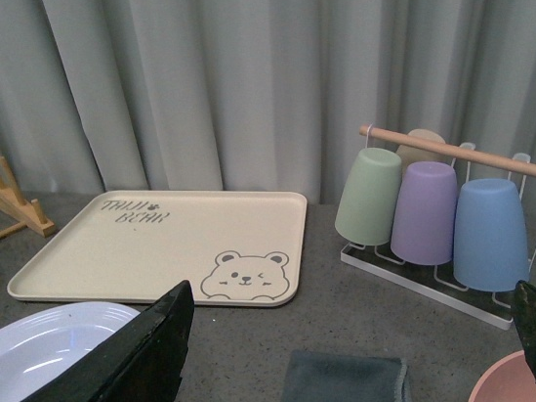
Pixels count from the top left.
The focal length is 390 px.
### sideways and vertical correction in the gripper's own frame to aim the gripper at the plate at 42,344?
293 millimeters to the left / 262 millimeters down

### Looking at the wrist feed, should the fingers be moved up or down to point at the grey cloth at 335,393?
down

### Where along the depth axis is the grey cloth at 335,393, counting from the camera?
approx. 365 millimeters

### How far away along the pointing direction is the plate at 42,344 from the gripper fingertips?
approx. 199 millimeters

